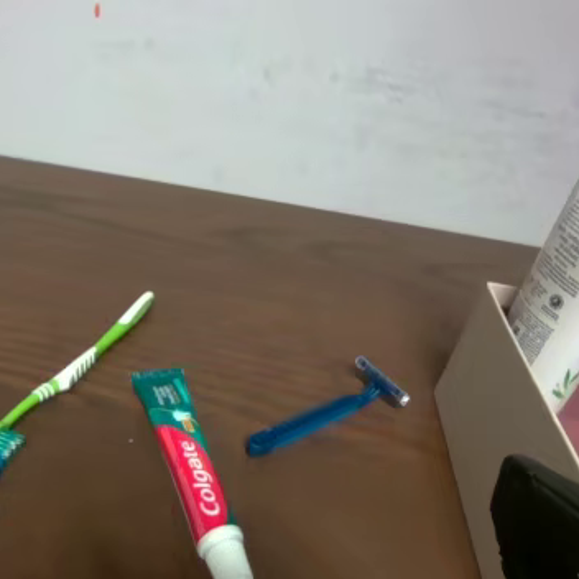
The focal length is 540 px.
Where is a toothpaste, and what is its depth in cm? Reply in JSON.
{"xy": [160, 385], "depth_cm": 32.4}
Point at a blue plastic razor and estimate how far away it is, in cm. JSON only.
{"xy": [291, 430], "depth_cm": 31.6}
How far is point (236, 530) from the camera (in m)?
0.245
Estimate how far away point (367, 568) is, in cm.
25.7
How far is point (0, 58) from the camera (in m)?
0.553
